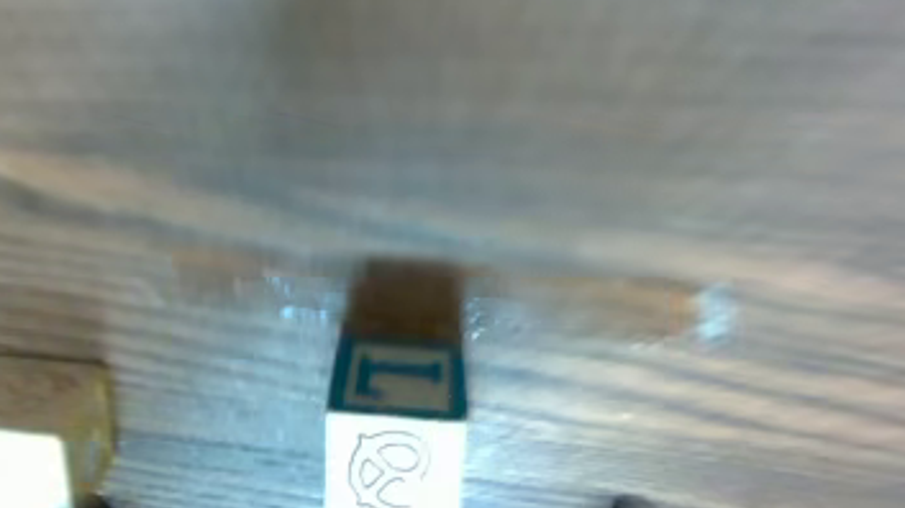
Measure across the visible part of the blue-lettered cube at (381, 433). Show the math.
Physical size ≈ 2.8 cm
Edges: (326, 433), (465, 433)
Size in the image = 465 - 326 = 139 px
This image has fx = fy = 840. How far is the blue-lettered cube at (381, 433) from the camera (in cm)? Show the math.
Distance = focal length × physical size / size in the image = 840 × 2.8 / 139 = 16.9 cm
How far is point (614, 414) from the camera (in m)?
0.200
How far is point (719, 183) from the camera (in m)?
0.173
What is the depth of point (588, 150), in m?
0.173
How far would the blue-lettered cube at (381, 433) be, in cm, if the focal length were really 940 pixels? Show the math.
Distance = focal length × physical size / size in the image = 940 × 2.8 / 139 = 18.9 cm
